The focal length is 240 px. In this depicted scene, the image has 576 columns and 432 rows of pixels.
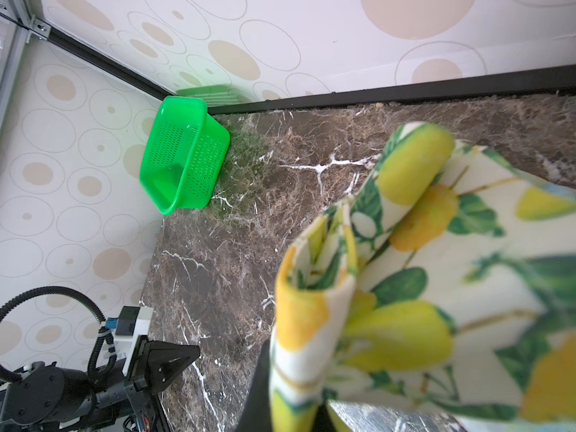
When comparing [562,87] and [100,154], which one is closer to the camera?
[562,87]

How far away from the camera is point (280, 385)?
0.06 metres

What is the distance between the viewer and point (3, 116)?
557mm

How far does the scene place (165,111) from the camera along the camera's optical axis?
748mm

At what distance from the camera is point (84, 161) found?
0.69 m

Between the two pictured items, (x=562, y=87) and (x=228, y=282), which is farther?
(x=228, y=282)

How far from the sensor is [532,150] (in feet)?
0.74

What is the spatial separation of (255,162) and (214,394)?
0.44m

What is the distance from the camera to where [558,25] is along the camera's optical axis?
210 millimetres

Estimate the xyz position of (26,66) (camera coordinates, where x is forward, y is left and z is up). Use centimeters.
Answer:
(57.9, 64.3, 34.2)

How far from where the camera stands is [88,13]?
471 mm

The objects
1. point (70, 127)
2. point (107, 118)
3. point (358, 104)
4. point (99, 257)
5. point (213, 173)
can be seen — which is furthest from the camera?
point (99, 257)

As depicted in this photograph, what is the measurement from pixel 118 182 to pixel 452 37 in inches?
34.68

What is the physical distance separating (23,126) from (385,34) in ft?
2.77

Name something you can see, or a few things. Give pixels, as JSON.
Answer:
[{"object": "cream lemon-print skirt", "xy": [426, 284]}, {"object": "green perforated basket", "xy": [179, 156]}]

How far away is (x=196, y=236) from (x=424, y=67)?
57.7 centimetres

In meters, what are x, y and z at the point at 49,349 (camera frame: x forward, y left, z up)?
(0.740, 0.742, -0.385)

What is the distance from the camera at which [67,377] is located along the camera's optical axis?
0.33 m
